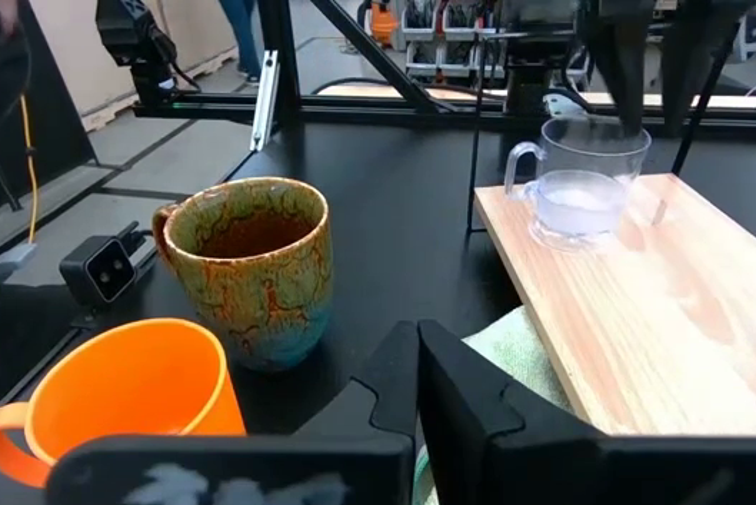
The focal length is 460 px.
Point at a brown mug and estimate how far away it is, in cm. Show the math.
Location: (242, 238)
Opposite edges: (237, 181), (253, 368)
Size in pixels = √((253 - 237)² + (368 - 181)²) = 188 px
Real size ≈ 12.9 cm
Distance = focal length × real size / size in pixels = 460 × 12.9 / 188 = 31.6 cm
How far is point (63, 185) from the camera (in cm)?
273.3
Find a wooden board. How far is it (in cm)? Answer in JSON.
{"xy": [676, 315], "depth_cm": 30.0}
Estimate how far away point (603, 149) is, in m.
0.34
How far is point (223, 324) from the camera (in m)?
0.28
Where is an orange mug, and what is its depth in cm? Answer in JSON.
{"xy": [140, 384], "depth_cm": 25.8}
